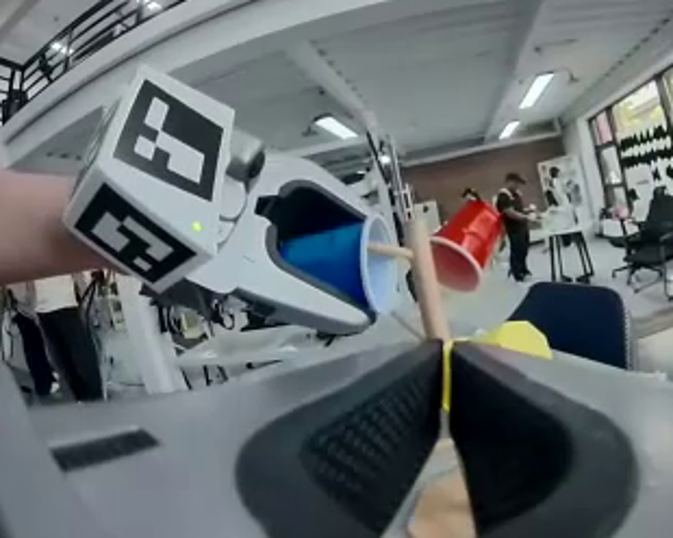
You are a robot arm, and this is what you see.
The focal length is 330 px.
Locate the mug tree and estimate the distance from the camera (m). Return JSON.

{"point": [426, 276], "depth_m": 0.28}

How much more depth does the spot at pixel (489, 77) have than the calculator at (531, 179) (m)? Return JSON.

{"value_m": null}

